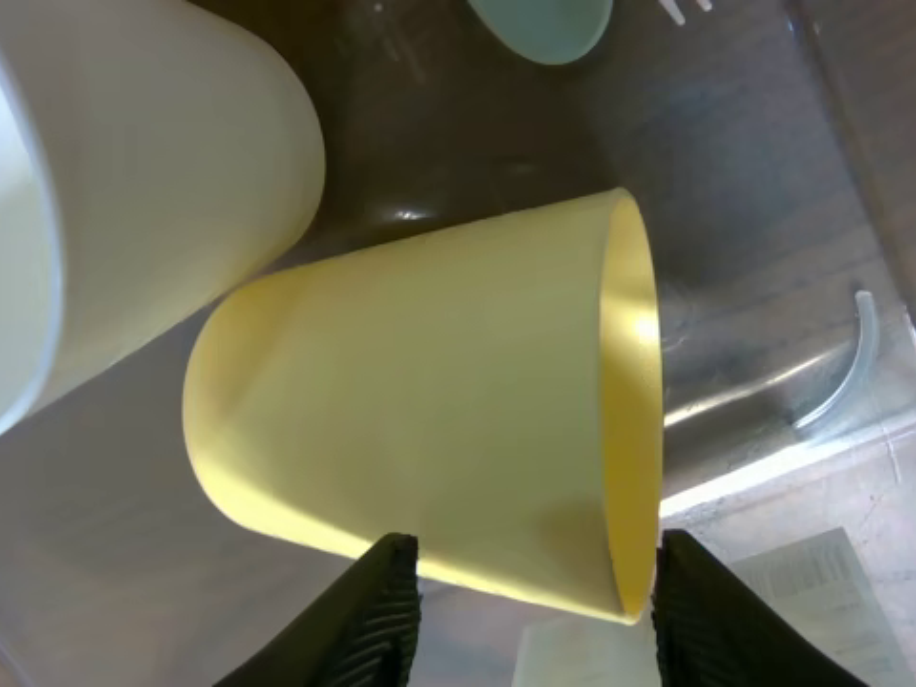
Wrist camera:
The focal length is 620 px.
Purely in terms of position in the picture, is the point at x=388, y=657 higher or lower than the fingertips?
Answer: Lower.
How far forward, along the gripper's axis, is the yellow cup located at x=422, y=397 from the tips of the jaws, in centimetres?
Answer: 0.6
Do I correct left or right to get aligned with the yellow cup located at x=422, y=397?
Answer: left
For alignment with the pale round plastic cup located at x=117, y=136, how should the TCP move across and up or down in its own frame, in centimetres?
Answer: 4.7 to the left, 6.2 up
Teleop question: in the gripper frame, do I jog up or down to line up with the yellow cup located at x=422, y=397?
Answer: up
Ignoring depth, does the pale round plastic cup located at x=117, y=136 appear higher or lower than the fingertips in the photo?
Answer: Higher.
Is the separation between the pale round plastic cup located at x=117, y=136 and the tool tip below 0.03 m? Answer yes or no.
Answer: No.
